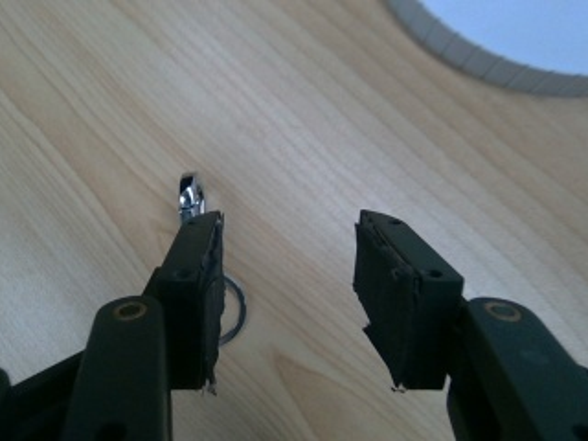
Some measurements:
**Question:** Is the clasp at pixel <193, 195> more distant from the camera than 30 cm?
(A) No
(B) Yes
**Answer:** A

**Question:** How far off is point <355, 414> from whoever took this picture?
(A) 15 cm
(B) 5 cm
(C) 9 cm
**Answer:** A

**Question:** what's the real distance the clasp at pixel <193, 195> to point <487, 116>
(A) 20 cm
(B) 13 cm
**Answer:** B

